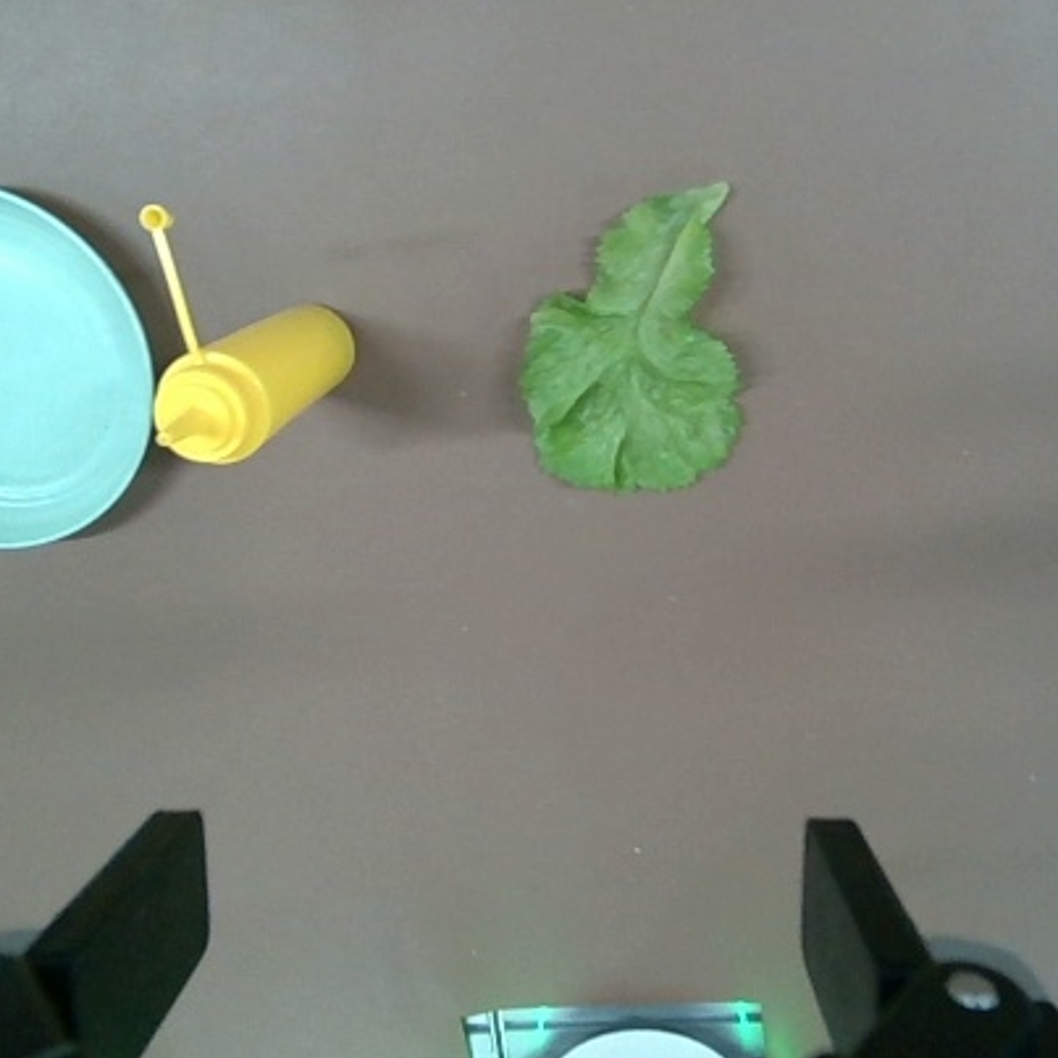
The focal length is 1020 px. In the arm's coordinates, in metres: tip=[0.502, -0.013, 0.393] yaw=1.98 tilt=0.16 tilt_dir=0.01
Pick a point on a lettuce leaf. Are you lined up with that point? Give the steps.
Lettuce leaf: pixel (636, 363)
Spot straight below the gripper: (598, 394)
Offset right in the image ≈ 0.019 m
Offset up in the image ≈ 0.016 m
Image right, in the arm's axes = (cos(yaw), sin(yaw)) = (cos(1.98), sin(1.98)) = (-0.398, 0.917)
Image up, in the arm's axes = (-sin(yaw), cos(yaw)) = (-0.917, -0.398)
Move = offset right × image right + offset up × image up = 0.019 × (-0.398, 0.917) + 0.016 × (-0.917, -0.398) = (-0.022, 0.011) m
Target = tip + move = (0.502, -0.013) + (-0.022, 0.011) = (0.480, -0.002) m
Distance to move = √((-0.022)² + 0.011²) = 0.025 m
Lined up (within 0.02 m)? 0.025 ≥ 0.02, so no
